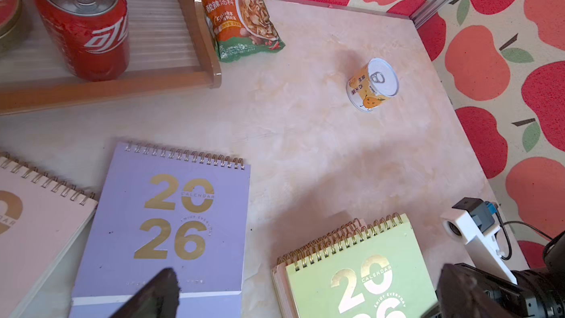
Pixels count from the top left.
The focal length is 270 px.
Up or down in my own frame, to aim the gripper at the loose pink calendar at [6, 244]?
The gripper should go down.
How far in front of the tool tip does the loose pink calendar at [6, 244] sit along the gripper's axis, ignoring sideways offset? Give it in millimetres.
That'd be 93 mm.
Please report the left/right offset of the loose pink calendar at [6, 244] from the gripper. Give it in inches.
I'd say 9.6 in to the left.
